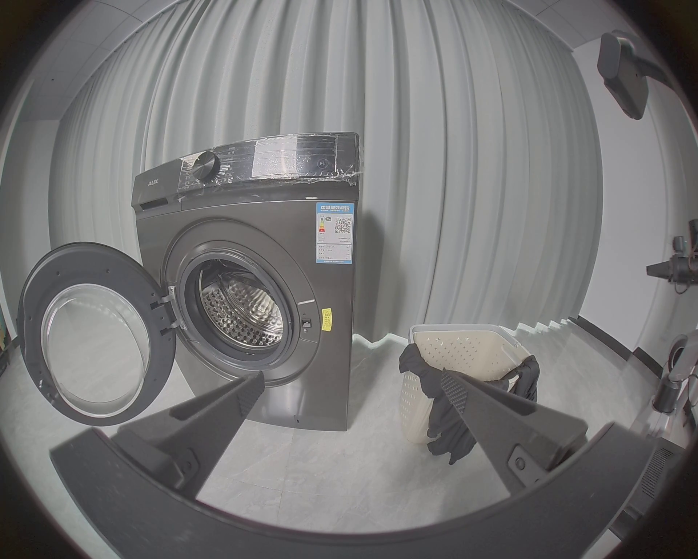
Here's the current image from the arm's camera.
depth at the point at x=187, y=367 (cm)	47.9
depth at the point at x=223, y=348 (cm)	48.0
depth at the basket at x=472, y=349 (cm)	63.7
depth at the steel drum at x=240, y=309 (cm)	56.5
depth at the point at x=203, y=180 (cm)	28.9
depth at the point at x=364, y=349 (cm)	102.7
